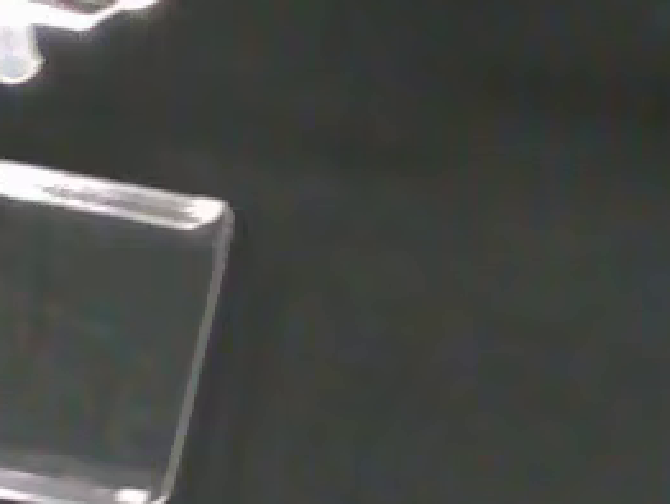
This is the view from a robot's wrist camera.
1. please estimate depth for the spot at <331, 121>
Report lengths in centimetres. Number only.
46.4
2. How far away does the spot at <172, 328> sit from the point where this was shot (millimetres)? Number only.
420
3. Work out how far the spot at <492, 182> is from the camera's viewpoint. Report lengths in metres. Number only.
0.457
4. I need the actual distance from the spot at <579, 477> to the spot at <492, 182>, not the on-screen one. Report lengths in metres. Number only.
0.094
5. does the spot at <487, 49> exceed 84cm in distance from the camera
no
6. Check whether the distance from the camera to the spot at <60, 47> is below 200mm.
no
